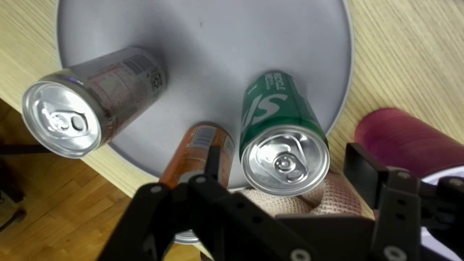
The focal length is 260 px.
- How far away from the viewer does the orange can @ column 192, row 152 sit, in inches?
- Along the camera's viewing axis, the orange can @ column 192, row 152 is 8.9 inches out.
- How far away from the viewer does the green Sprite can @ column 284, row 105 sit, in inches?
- Along the camera's viewing axis, the green Sprite can @ column 284, row 105 is 6.7 inches out.
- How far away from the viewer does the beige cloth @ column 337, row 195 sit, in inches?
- Along the camera's viewing axis, the beige cloth @ column 337, row 195 is 9.6 inches out.
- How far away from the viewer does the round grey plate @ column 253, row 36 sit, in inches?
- Along the camera's viewing axis, the round grey plate @ column 253, row 36 is 9.0 inches out.
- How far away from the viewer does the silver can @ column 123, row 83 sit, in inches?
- Along the camera's viewing axis, the silver can @ column 123, row 83 is 7.5 inches out.
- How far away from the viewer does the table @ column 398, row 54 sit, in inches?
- Along the camera's viewing axis, the table @ column 398, row 54 is 8.9 inches out.
